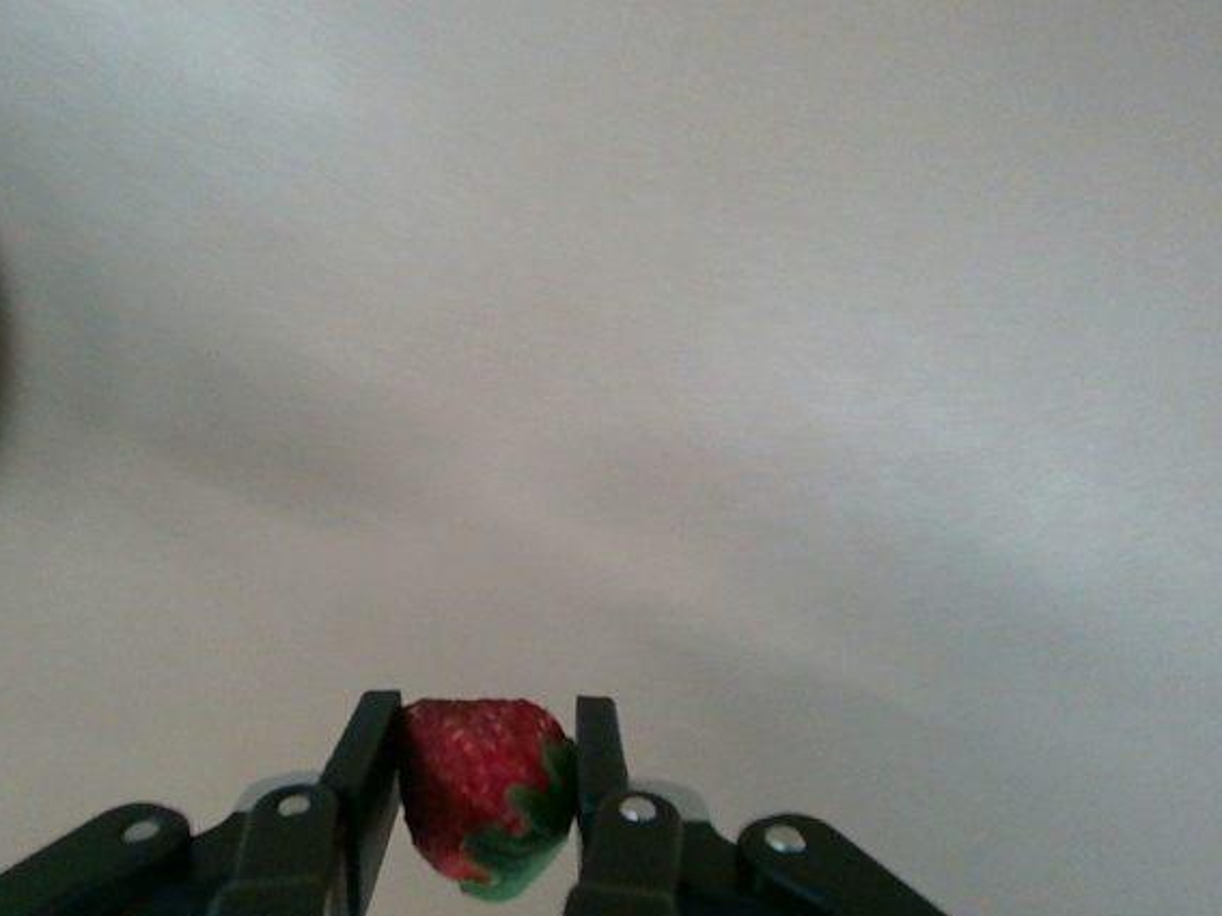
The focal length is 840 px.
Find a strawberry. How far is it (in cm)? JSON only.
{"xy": [485, 766], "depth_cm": 12.9}
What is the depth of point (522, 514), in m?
0.297
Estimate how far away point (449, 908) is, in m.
0.328
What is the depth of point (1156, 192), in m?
0.272
